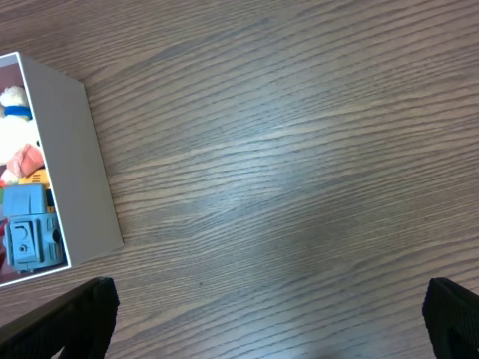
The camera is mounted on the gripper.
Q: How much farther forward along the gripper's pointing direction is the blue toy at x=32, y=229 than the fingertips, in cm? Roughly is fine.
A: 17 cm
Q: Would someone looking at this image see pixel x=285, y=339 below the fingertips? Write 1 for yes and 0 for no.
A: 1
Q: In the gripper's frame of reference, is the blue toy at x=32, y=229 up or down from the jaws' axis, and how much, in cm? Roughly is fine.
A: down: 9 cm
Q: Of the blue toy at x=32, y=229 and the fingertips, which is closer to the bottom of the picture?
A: the fingertips
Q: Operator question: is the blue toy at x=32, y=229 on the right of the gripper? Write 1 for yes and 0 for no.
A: 0
